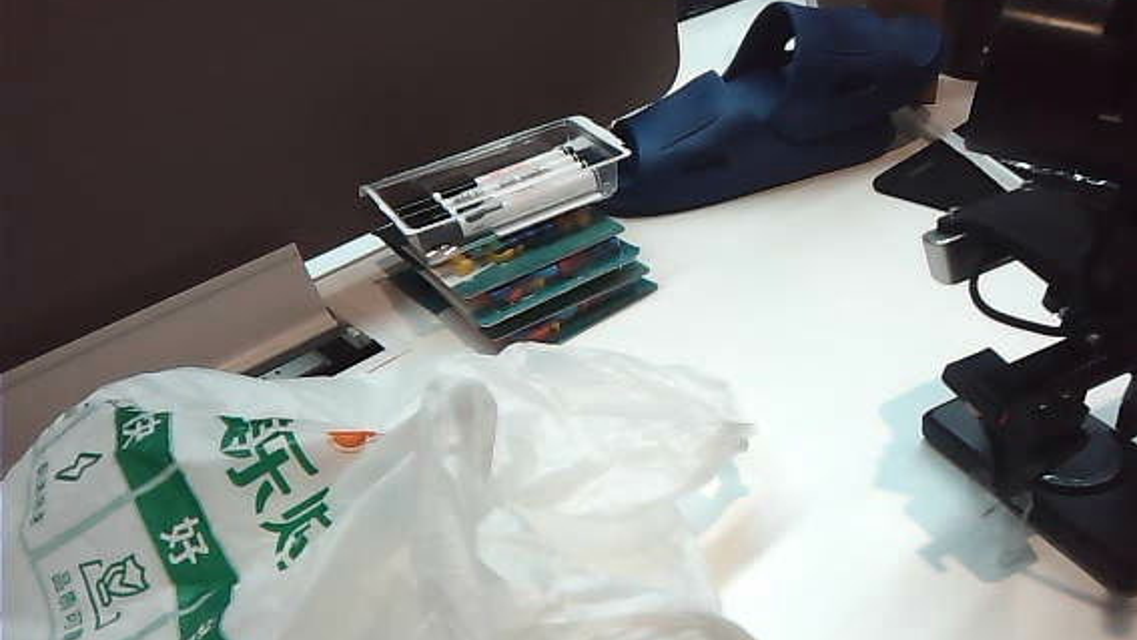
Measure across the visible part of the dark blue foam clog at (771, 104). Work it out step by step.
Physical size ≈ 13.2 cm
Edge pixels: (750, 26), (793, 181)
Size in pixels = √((793 − 750)² + (181 − 26)²) = 161 px
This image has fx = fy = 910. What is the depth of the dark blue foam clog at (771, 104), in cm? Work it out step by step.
Depth = focal length × physical size ÷ size in pixels = 910 × 13.2 ÷ 161 = 74.6 cm
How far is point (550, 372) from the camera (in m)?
0.49
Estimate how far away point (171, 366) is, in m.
0.63
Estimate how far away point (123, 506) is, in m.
0.32
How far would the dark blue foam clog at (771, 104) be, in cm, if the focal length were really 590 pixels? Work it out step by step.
Depth = focal length × physical size ÷ size in pixels = 590 × 13.2 ÷ 161 = 48.4 cm
